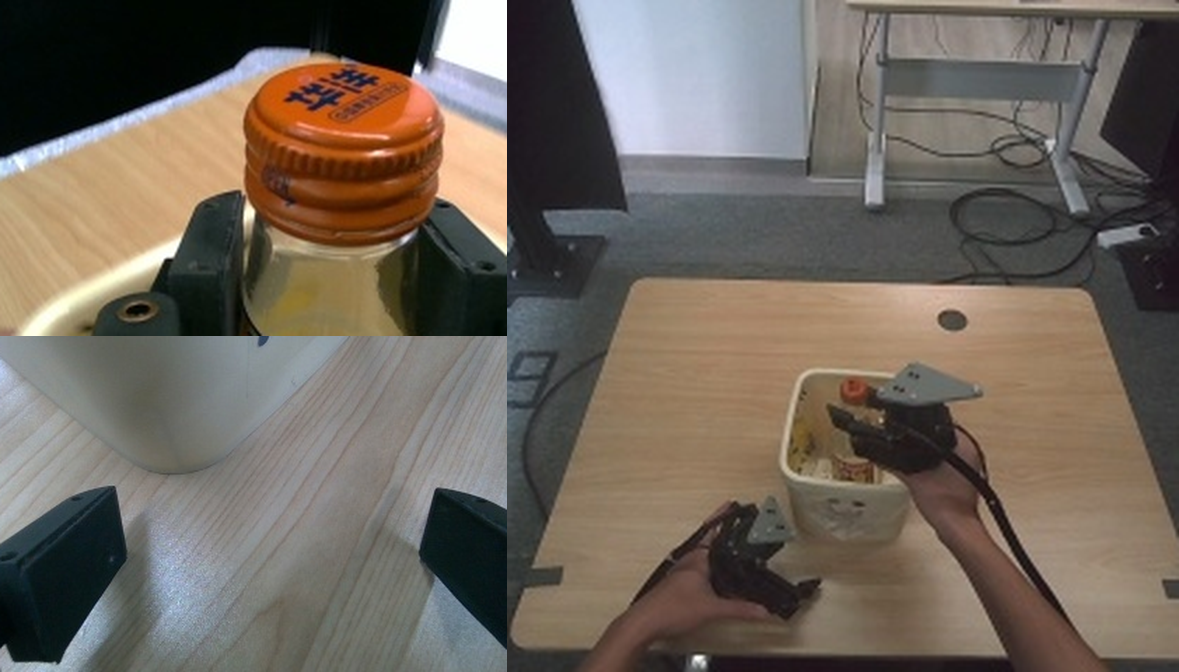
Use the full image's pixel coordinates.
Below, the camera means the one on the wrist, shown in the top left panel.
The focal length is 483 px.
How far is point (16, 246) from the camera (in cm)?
36.7
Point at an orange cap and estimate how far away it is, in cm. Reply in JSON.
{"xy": [344, 149], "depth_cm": 6.6}
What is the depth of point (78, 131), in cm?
124.7
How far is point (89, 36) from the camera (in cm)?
114.5
